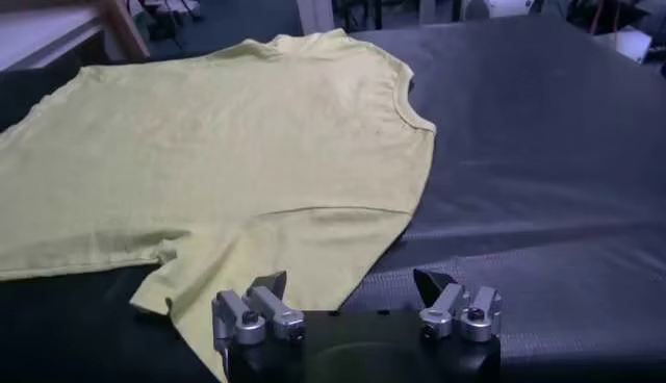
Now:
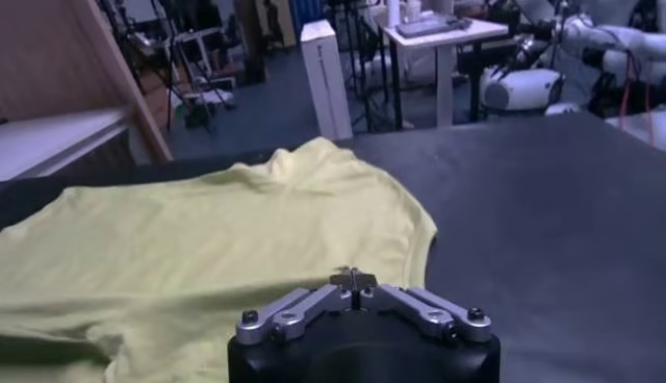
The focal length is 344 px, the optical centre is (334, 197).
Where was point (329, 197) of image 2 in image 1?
[333, 62]
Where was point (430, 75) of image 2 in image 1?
out of view
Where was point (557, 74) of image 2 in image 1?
out of view
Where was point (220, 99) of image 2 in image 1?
[185, 7]
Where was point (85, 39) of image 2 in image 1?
out of view
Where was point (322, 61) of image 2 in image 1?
out of view
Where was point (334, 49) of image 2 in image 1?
out of view
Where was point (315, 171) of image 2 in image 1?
[318, 45]
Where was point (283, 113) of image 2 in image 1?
[257, 25]
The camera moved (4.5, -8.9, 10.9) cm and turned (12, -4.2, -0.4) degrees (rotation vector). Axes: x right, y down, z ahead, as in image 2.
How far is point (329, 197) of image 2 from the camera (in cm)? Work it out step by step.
In image 1: (333, 62)
Lens distortion: small
Without the rotation = (333, 62) rotated by (-12, 4.2, 0.4) degrees = (358, 140)
Disparity in y = 140 - 197 = -57 px
Pixels from centre = 140 - 197 = -57 px
Depth = (focal length * move down - pixels from centre * move ahead) / disparity = (344 * (-8.9) - (-57) * 10.9) / (-57) = (-3061.6 - (-621.3)) / (-57) = -2440.3 / (-57) = 42.8 cm
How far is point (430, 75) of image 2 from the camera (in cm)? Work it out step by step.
In image 1: out of view, so can't triangulate
Estimated depth ≈ 335.9 cm
